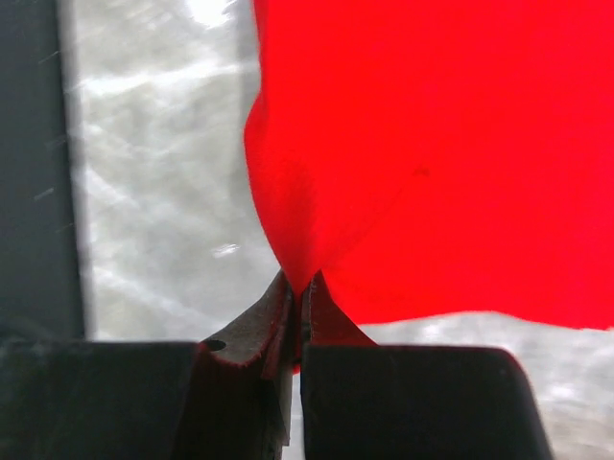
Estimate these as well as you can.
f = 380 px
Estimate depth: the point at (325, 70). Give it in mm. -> 171 millimeters
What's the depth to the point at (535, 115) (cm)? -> 18.0 centimeters
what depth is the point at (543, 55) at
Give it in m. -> 0.170 meters
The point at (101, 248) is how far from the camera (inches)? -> 7.7 inches
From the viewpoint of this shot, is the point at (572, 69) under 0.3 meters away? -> Yes
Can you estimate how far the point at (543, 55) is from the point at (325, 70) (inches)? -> 3.9 inches
